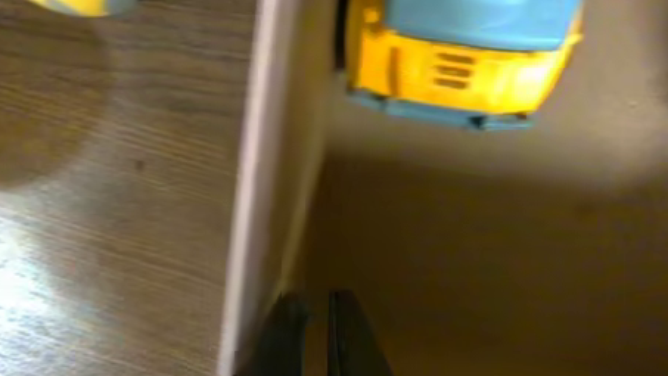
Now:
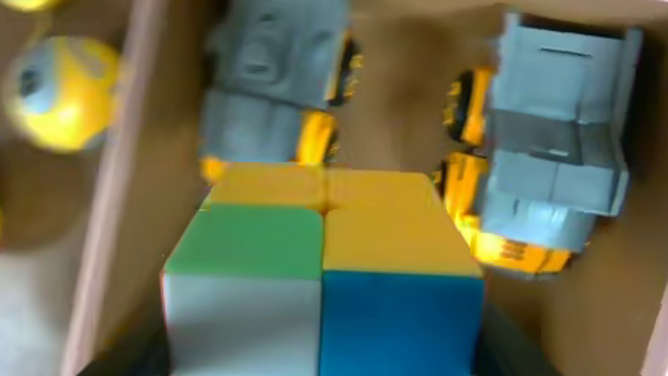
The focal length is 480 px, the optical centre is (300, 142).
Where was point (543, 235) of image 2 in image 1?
out of view
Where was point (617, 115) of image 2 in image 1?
out of view
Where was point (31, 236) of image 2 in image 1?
[25, 161]
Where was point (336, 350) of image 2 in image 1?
out of view
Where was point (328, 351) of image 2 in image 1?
out of view
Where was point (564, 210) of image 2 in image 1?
out of view
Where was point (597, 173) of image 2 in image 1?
out of view
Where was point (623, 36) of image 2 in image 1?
out of view
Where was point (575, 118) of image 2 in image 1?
out of view
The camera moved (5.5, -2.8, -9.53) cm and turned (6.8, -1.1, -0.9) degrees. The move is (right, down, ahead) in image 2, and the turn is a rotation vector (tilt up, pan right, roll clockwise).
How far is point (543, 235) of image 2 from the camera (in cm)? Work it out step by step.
Match in image 1: out of view, so can't triangulate
Estimated depth ~ 17.1 cm
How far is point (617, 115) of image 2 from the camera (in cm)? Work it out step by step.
Match in image 1: out of view, so can't triangulate
Estimated depth ~ 16.9 cm
